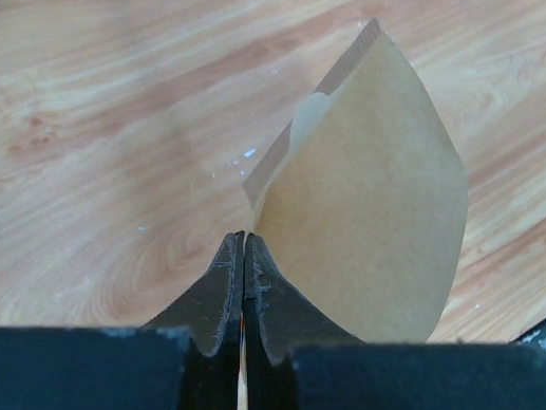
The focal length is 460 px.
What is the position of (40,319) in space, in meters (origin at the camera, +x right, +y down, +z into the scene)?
(-0.132, 0.065, 0.252)

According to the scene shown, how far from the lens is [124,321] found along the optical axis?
10.49 inches

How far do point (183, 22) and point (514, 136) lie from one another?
253 millimetres

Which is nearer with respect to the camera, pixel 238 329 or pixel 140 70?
pixel 238 329

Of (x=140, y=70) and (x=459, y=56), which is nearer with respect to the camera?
(x=140, y=70)

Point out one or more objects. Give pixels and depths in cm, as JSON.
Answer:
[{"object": "brown paper coffee filter", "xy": [368, 207], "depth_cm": 15.1}, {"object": "wooden table", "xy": [3, 144], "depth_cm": 24.3}]

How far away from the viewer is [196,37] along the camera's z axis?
27.2 centimetres

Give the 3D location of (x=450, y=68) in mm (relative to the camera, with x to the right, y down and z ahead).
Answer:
(125, -97, 327)

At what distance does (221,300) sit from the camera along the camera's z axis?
0.300ft

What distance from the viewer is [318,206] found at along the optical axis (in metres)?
0.148

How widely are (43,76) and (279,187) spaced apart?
17.9cm

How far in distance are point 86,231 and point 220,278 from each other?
181 millimetres

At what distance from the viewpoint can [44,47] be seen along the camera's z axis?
24.7 centimetres

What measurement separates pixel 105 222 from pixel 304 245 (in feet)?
0.510

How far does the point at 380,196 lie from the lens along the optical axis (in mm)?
150

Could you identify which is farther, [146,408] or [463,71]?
[463,71]

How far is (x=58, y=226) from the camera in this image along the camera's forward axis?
0.831 ft

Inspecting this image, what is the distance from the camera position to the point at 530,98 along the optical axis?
35.0 cm
